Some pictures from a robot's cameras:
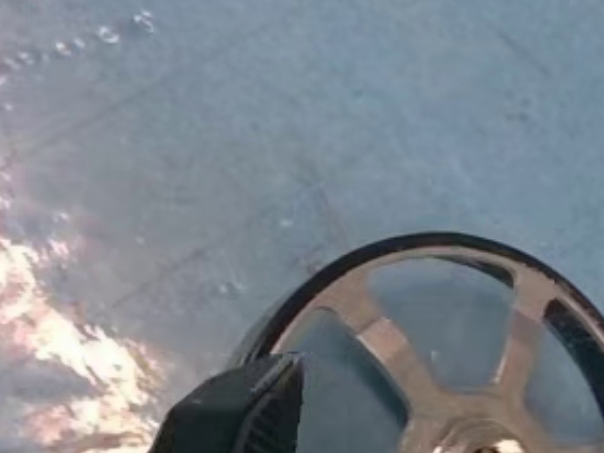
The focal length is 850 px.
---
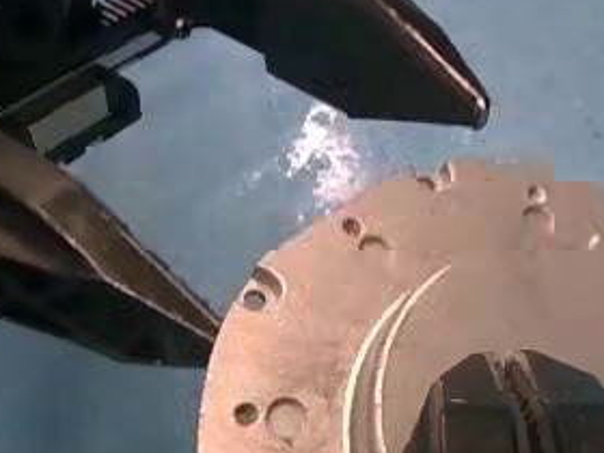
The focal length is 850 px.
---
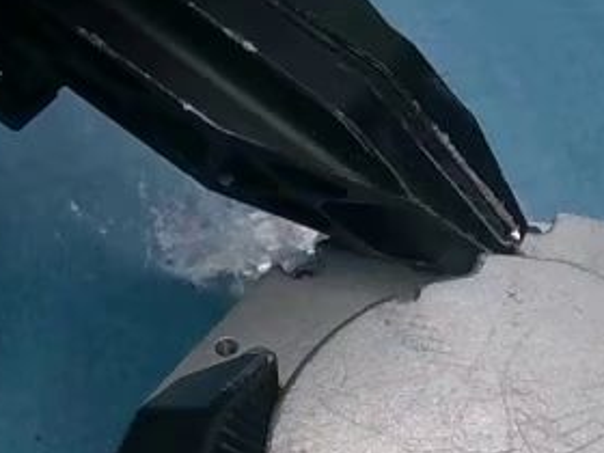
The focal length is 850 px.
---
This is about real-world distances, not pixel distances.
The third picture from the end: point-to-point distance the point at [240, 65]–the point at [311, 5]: 2.3 cm
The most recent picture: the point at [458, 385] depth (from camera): 9.4 cm
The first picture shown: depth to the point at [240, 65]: 18.4 cm
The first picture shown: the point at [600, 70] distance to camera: 20.3 cm
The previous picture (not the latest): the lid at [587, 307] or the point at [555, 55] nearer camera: the lid at [587, 307]
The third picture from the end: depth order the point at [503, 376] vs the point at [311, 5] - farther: the point at [311, 5]
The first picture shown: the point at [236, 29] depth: 18.7 cm
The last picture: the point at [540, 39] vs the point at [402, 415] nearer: the point at [402, 415]
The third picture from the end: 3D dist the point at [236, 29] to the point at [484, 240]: 7.1 cm
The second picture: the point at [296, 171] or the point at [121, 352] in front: the point at [121, 352]
